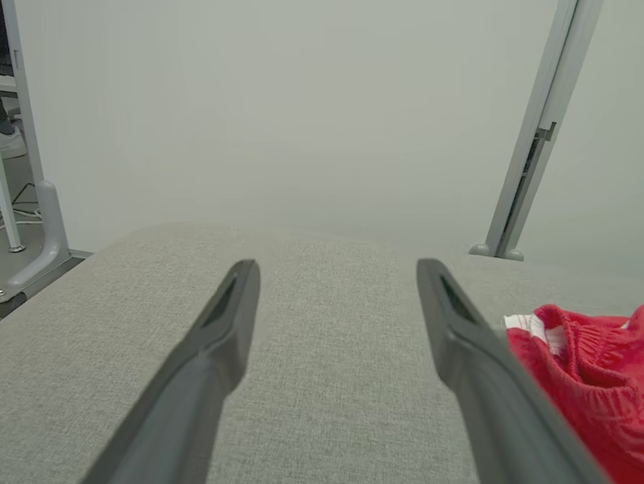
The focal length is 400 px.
Give the 3D distance separating the spot at 303,472 and the spot at 311,47. Report lengths in mm.
I'd say 651 mm.
Quick one: depth of the spot at 609,430? Report lengths in mm.
202 mm.
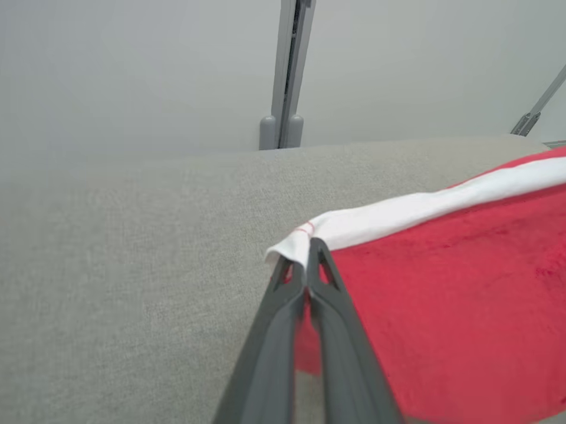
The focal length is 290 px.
Give the 3D distance separating the spot at 79,134 and the spot at 134,271. Report lengths in mm.
I'd say 483 mm.
Quick one: depth of the spot at 191,44? Report lengths in mm.
535 mm.
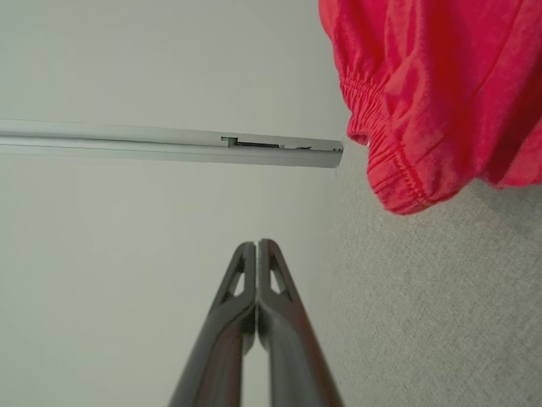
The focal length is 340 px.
Give the 3D distance separating the spot at 480,380 and the spot at 404,224. Report lengths in mm.
I'd say 103 mm.
Quick one: depth of the spot at 125,359? Report lengths in mm.
959 mm.
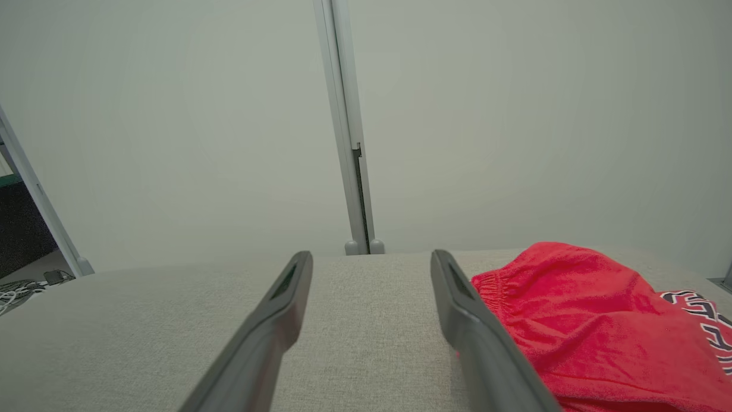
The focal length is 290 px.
Give the 3D distance separating the spot at 531,10 and the spot at 41,257. Report lengths in mm.
I'd say 2105 mm.
Quick one: depth of the spot at 662,60? Report lengths in mm.
564 mm.
